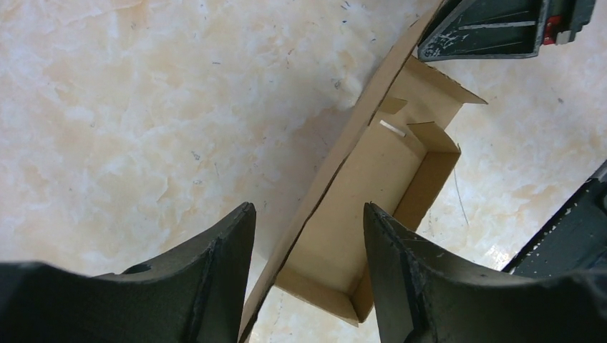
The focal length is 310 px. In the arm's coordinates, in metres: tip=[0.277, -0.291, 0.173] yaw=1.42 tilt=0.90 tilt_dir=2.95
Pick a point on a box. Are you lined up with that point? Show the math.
Box: pixel (389, 164)
Going straight down, the gripper lands at: (300, 195)
Gap right in the image ≈ 0.089 m
Gap up in the image ≈ 0.031 m
Image right, in the arm's axes = (cos(yaw), sin(yaw)) = (cos(1.42), sin(1.42)) = (0.150, 0.989)
Image up, in the arm's axes = (-sin(yaw), cos(yaw)) = (-0.989, 0.150)
Move = gap right × image right + gap up × image up = 0.089 × (0.150, 0.989) + 0.031 × (-0.989, 0.150) = (-0.017, 0.093) m
Target = tip + move = (0.277, -0.291) + (-0.017, 0.093) = (0.260, -0.198) m
Distance to move = √((-0.017)² + 0.093²) = 0.095 m
Lined up (within 0.02 m)? 0.095 ≥ 0.02, so no
